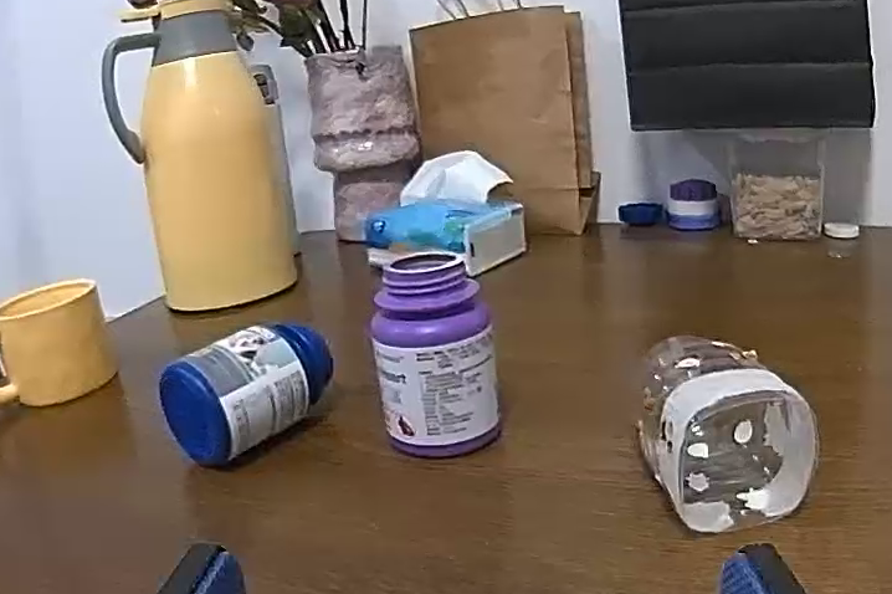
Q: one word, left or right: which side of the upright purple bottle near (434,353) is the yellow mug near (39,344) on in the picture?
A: left
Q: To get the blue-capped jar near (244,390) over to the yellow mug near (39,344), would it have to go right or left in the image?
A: left
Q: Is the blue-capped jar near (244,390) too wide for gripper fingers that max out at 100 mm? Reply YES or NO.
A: NO
